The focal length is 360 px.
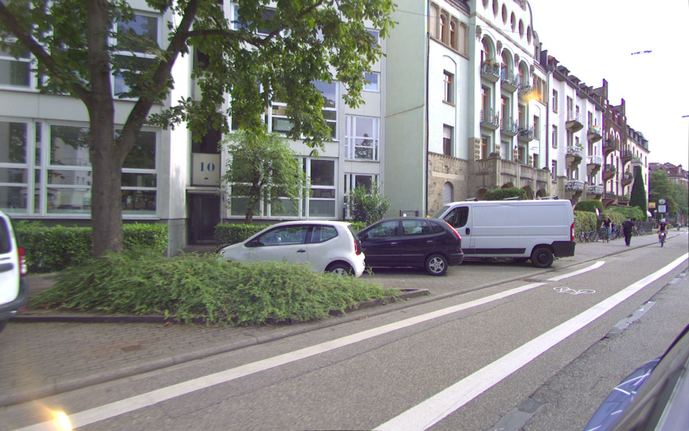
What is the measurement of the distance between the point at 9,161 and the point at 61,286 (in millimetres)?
10008

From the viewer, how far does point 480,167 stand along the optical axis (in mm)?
24440

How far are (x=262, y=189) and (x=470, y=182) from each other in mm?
15186

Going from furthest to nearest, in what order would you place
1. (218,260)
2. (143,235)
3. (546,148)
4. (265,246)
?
(546,148)
(143,235)
(265,246)
(218,260)

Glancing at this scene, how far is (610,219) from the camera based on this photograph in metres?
23.5

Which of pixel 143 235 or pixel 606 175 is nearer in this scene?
pixel 143 235

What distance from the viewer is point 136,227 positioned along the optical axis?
401 inches

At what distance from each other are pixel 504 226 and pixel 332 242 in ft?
23.1

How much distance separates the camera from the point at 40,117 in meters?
11.0

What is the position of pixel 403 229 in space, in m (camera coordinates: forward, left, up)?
(10.98, -1.98, -0.53)

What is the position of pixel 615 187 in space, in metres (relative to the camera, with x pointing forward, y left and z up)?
(52.48, -40.60, 3.37)

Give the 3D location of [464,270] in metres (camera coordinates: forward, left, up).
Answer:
(10.50, -3.68, -1.69)

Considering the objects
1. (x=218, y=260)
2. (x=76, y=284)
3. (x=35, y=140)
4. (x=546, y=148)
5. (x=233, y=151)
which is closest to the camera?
(x=76, y=284)

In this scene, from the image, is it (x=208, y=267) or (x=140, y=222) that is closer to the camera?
(x=208, y=267)

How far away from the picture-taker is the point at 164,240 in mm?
11188

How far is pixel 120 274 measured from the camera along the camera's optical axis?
576 cm

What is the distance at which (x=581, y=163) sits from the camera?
4161 cm

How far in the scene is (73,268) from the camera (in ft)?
20.6

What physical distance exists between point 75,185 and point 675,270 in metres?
24.2

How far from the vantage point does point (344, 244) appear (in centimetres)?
773

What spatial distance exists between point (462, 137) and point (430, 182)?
476cm

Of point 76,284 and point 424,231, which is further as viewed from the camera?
point 424,231

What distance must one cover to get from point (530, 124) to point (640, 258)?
1723 cm
